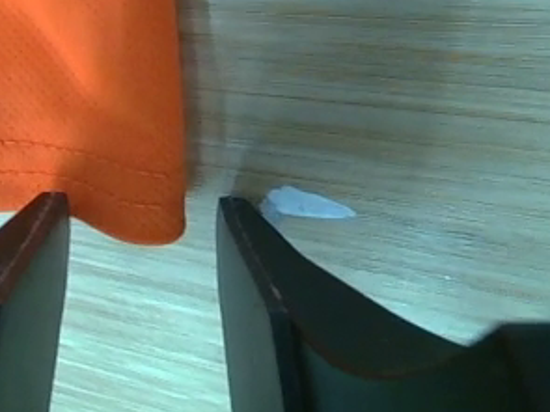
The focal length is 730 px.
Prompt: how far away is point 545,353 from the small white scrap @ 308,206
In cm, please. Tell me briefly.
Response: Close to 11.0 cm.

Prompt: Please tell me the depth of point 398,206 as seen from the camera. In cm, please. Tell me briefly.
Response: Its depth is about 14.1 cm.

Prompt: Say which is nearer to the lens: point 301,370 or point 133,204. Tell me briefly.
Response: Point 301,370.

